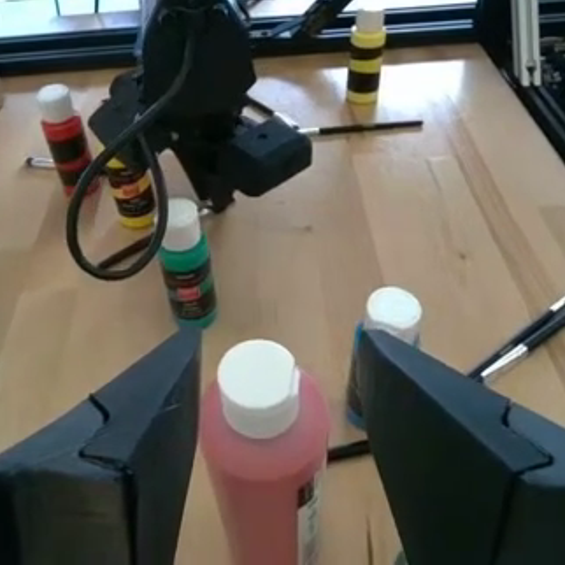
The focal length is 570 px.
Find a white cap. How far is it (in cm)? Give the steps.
Position in the image: (258, 372)
Endpoints: (258, 341), (258, 437)
Size in pixels = 437 − 341 = 96 px
Real size ≈ 3.2 cm
Distance = focal length × real size / size in pixels = 570 × 3.2 / 96 = 19.0 cm
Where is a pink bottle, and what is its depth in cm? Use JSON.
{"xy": [265, 416], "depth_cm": 18.4}
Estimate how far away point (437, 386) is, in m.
0.079
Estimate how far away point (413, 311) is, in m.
0.281
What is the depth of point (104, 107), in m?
0.403
